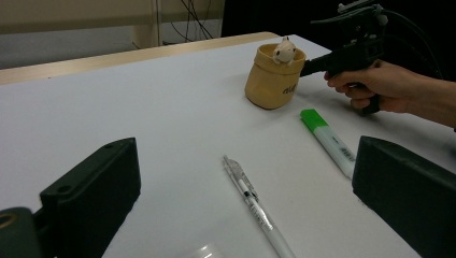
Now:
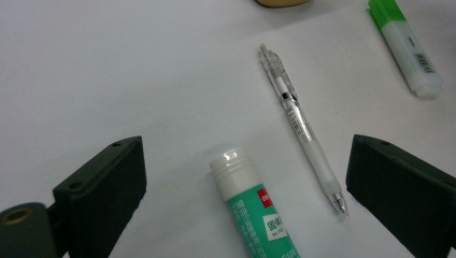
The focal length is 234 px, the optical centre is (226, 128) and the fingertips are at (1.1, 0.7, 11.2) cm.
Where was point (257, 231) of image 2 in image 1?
out of view
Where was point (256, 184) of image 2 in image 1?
out of view
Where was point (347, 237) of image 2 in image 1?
out of view
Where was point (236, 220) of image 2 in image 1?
out of view
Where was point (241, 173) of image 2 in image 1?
out of view
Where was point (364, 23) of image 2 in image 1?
[301, 128]
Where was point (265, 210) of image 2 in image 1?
out of view
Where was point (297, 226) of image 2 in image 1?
out of view
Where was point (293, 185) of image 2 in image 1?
out of view
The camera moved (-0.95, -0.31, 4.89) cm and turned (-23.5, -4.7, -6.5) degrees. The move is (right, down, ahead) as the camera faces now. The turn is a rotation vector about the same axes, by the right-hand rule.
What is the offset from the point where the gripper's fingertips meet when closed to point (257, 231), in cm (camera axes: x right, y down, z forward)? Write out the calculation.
In image 1: out of view, so can't triangulate
Estimated depth ≈ 12.1 cm
Right of the camera = (x − centre x) × depth ÷ focal length = (257 − 226) × 12.1 ÷ 234 = 1.6 cm
Down from the camera = (y − centre y) × depth ÷ focal length = (231 − 128) × 12.1 ÷ 234 = 5.3 cm
From the fingertips = (right, down, depth) − fingertips = (1.6, 5.3, 12.1) − (1.1, 0.7, 11.2) = (0.5, 4.6, 0.9) cm
Is that point where the fingertips would close? no
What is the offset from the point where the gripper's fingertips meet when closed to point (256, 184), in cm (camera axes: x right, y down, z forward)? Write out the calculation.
In image 1: out of view, so can't triangulate
Estimated depth ≈ 13.2 cm
Right of the camera = (x − centre x) × depth ÷ focal length = (256 − 226) × 13.2 ÷ 234 = 1.7 cm
Down from the camera = (y − centre y) × depth ÷ focal length = (184 − 128) × 13.2 ÷ 234 = 3.2 cm
From the fingertips = (right, down, depth) − fingertips = (1.7, 3.2, 13.2) − (1.1, 0.7, 11.2) = (0.6, 2.5, 2.0) cm
Is that point where the fingertips would close? no
